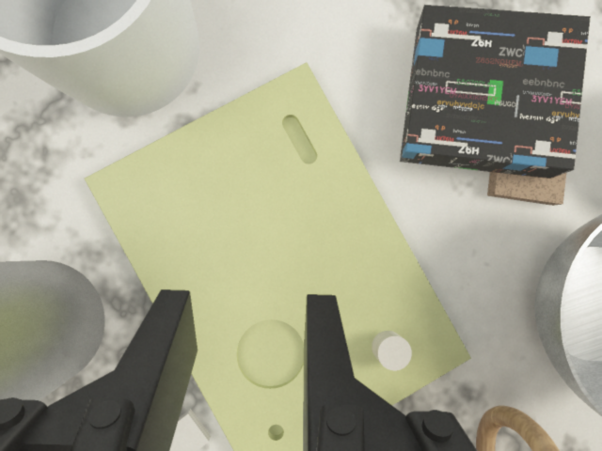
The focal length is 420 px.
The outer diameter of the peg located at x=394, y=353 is 0.02 meters.
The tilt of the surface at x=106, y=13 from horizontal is 0°.
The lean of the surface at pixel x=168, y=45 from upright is 2°.
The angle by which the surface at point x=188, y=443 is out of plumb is 90°.
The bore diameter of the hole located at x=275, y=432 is 0.01 meters.
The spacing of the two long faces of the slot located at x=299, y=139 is 0.01 meters.
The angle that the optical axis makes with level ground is 86°.
